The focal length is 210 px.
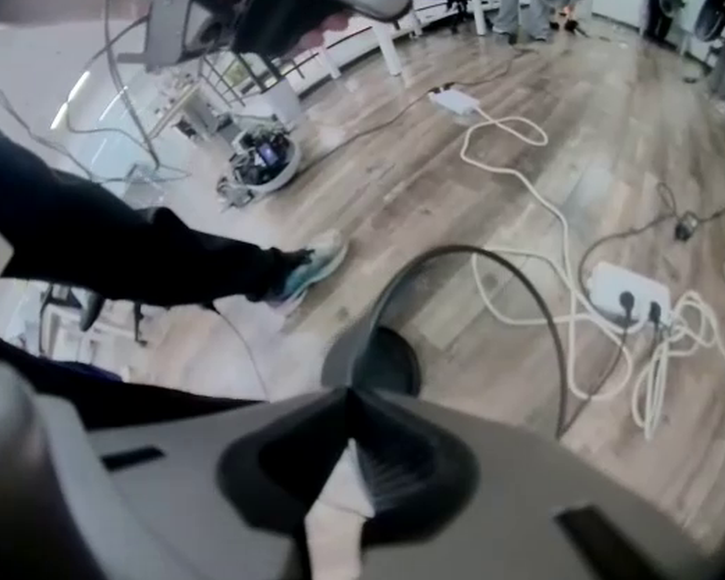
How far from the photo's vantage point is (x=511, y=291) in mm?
387

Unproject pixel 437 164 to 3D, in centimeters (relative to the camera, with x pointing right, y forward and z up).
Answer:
(23.4, 56.9, 38.5)

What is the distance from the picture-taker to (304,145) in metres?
0.930

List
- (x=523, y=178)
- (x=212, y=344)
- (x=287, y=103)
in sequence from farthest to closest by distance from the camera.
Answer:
(x=287, y=103), (x=212, y=344), (x=523, y=178)

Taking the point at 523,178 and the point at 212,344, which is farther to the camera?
the point at 212,344

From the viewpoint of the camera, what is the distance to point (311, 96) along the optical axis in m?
1.267

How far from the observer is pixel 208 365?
64.4 centimetres

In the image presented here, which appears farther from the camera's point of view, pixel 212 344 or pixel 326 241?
pixel 212 344

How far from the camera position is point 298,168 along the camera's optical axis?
2.789 feet

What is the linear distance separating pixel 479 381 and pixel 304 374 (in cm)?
39.9

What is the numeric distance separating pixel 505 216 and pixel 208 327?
1057 millimetres

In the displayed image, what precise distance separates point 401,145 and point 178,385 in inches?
52.51

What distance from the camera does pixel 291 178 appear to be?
0.840 metres

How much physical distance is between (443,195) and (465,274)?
0.243 metres

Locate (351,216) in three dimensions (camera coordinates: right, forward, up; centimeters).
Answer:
(-3.3, 62.0, 22.7)

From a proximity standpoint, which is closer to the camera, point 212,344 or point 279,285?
point 279,285

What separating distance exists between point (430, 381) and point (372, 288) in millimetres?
249

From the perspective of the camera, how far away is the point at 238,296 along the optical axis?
27.20 inches

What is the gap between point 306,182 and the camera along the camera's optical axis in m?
0.779

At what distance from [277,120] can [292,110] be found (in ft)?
0.798

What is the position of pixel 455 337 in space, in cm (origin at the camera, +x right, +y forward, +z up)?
(19.0, 40.2, -9.6)

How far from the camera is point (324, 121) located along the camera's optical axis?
3.152 feet

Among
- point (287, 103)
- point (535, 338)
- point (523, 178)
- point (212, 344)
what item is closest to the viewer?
point (535, 338)
